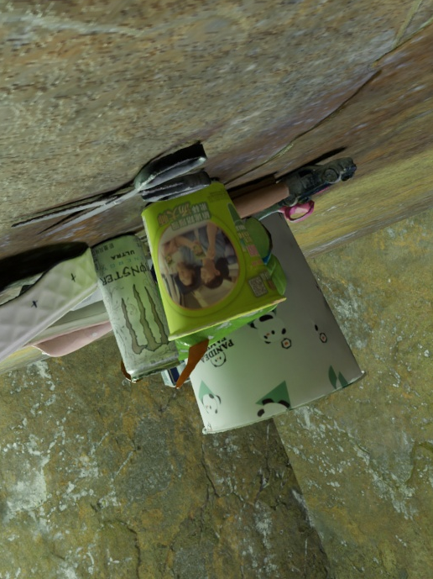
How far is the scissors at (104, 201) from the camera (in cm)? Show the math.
Edge pixels: (18, 226), (201, 142)
Actual span across the view ≈ 15.4 cm
Span in the image = √((201 − 18)² + (226 − 142)²) = 201 px
Focal length ≈ 770 px
Depth = focal length × actual span ÷ span in the image = 770 × 15.4 ÷ 201 = 59.0 cm
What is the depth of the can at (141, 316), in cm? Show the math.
Edge pixels: (113, 237), (154, 373)
Actual span across the view ≈ 14.9 cm
Span in the image = √((154 − 113)² + (373 − 237)²) = 142 px
Depth = focal length × actual span ÷ span in the image = 770 × 14.9 ÷ 142 = 80.8 cm
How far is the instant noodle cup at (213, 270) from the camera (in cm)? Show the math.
Edge pixels: (184, 195), (227, 321)
Actual span across the view ≈ 12.1 cm
Span in the image = √((227 − 184)² + (321 − 195)²) = 133 px
Depth = focal length × actual span ÷ span in the image = 770 × 12.1 ÷ 133 = 70.1 cm
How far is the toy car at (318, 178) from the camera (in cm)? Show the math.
Edge pixels: (281, 202), (356, 167)
Actual span across the view ≈ 8.7 cm
Span in the image = √((356 − 281)² + (202 − 167)²) = 83 px
Depth = focal length × actual span ÷ span in the image = 770 × 8.7 ÷ 83 = 80.7 cm
